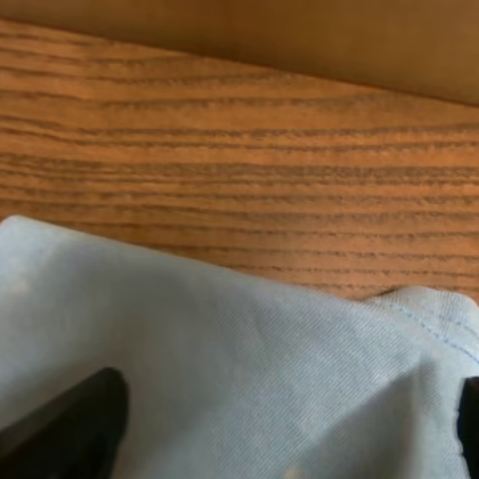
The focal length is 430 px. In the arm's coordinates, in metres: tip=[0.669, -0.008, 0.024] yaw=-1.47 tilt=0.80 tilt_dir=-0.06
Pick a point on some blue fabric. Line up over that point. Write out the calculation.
Blue fabric: at (296, 383)
Spot straight below the gripper: (278, 392)
Offset right in the picture ≈ 0.005 m
Offset up in the picture ≈ 0.001 m
Picture right, in the arm's axes = (cos(yaw), sin(yaw)) = (cos(-1.47), sin(-1.47)) = (0.101, -0.995)
Picture up, in the arm's axes = (-sin(yaw), cos(yaw)) = (0.995, 0.101)
Move = offset right × picture right + offset up × picture up = 0.005 × (0.101, -0.995) + 0.001 × (0.995, 0.101) = (0.002, -0.005) m
Goal = tip + move = (0.669, -0.008) + (0.002, -0.005) = (0.671, -0.013) m
Length of the move = √(0.002² + (-0.005)²) = 0.005 m
Already lined up (within 0.02 m)? 0.005 < 0.02, so yes
